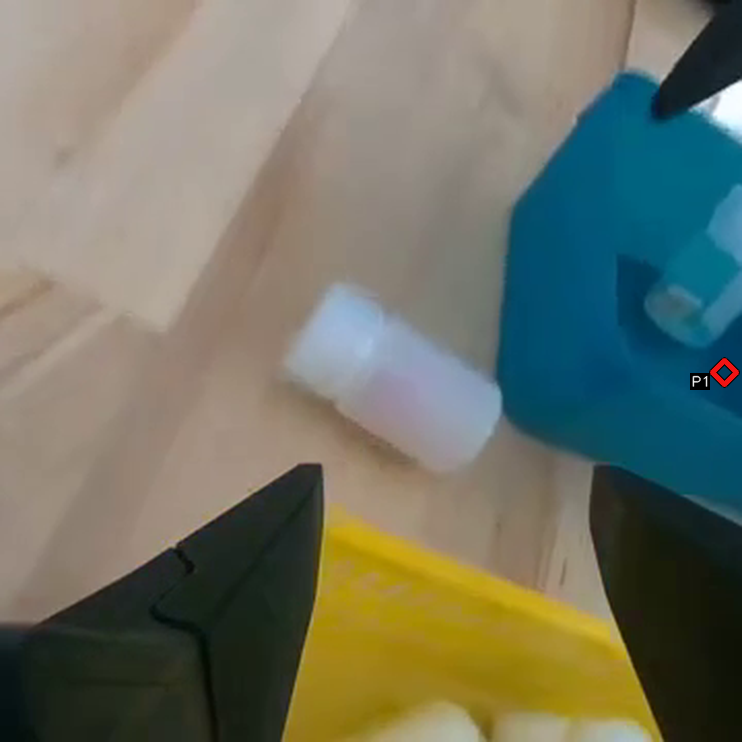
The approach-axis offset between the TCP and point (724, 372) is 0.196 m.
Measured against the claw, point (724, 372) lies right.
